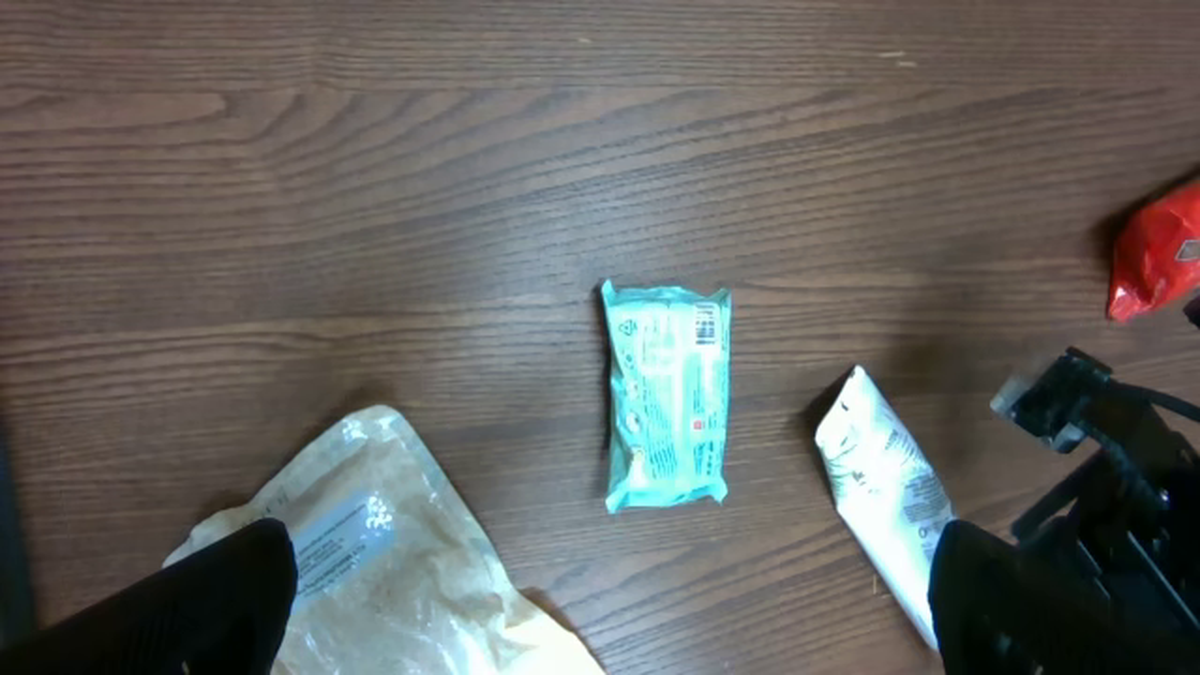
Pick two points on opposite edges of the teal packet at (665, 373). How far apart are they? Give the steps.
Real size ≈ 12.6 cm
Endpoints: (665, 287), (665, 505)
Size in the image = 505 - 287 = 218 px
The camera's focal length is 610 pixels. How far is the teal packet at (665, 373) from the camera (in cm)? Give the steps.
Distance = focal length * real size / size in the image = 610 * 12.6 / 218 = 35.3 cm
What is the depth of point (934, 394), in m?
0.415
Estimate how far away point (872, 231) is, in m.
0.402
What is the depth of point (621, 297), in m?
0.355
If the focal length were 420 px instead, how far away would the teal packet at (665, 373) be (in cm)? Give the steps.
Distance = focal length * real size / size in the image = 420 * 12.6 / 218 = 24.3 cm
